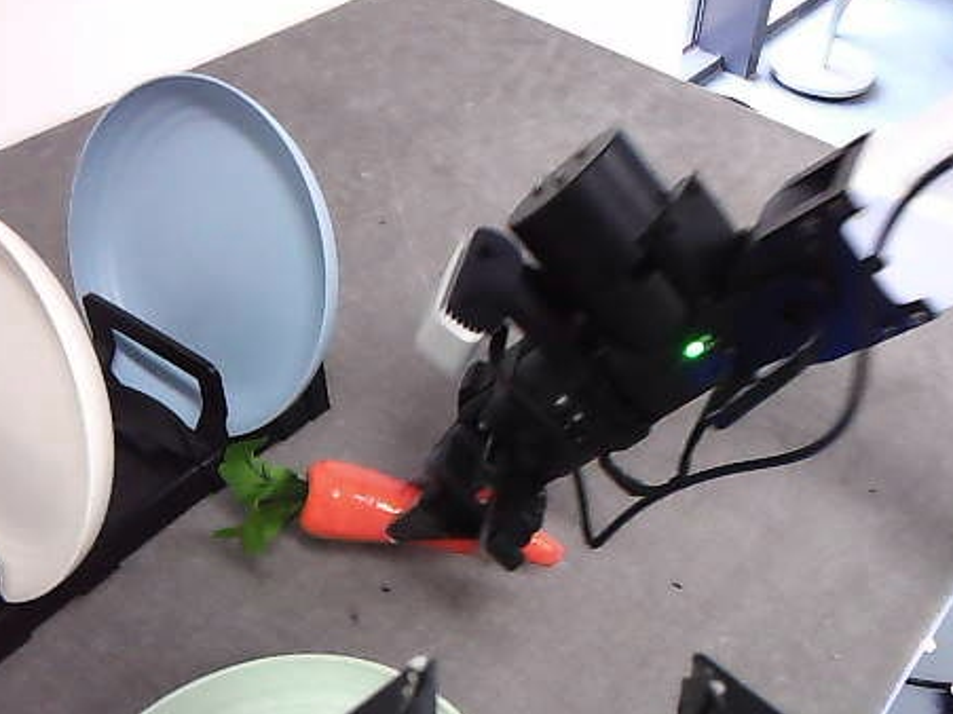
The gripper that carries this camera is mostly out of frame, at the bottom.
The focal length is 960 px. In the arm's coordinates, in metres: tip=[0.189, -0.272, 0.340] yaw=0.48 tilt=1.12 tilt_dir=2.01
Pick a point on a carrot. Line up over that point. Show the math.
Carrot: pixel (370, 505)
Where the gripper would land: below the picture
Gap right in the picture ≈ -0.087 m
Gap up in the picture ≈ 0.294 m
Picture right, in the arm's axes = (cos(yaw), sin(yaw)) = (cos(0.48), sin(0.48)) = (0.887, 0.462)
Picture up, in the arm's axes = (-sin(yaw), cos(yaw)) = (-0.462, 0.887)
Move = gap right × picture right + gap up × picture up = -0.087 × (0.887, 0.462) + 0.294 × (-0.462, 0.887) = (-0.213, 0.221) m
New position = tip + move = (0.189, -0.272) + (-0.213, 0.221) = (-0.024, -0.051) m
Length of the move = √((-0.213)² + 0.221²) = 0.307 m
Lined up before moving (within 0.02 m)? 0.307 ≥ 0.02, so no
